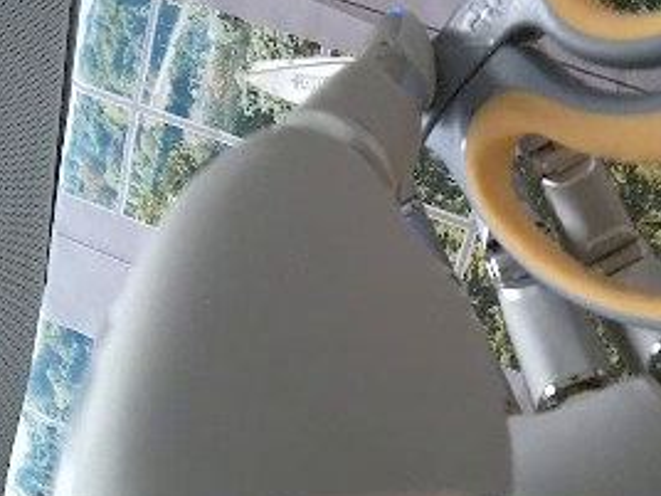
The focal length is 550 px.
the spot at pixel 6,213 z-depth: 149.4 cm
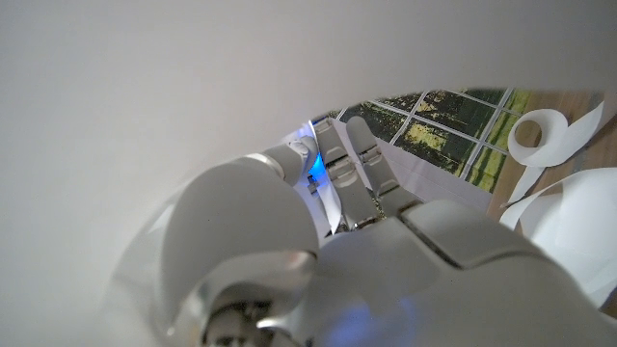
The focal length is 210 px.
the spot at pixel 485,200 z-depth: 54.0 cm
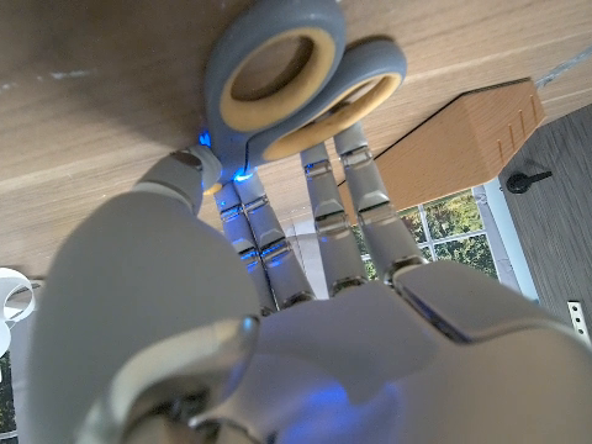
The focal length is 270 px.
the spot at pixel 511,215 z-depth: 145.8 cm
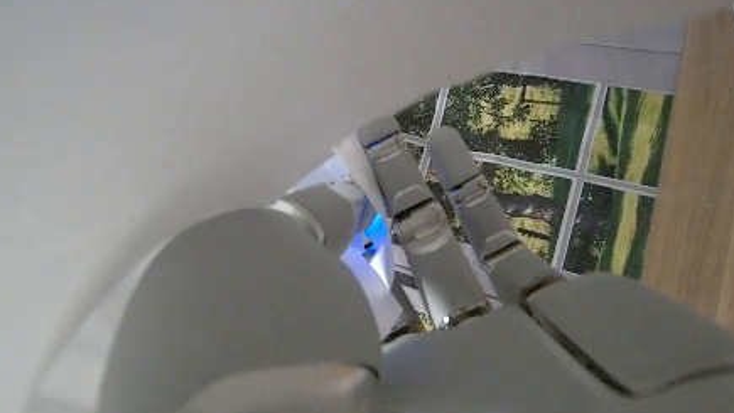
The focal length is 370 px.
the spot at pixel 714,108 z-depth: 38.4 cm
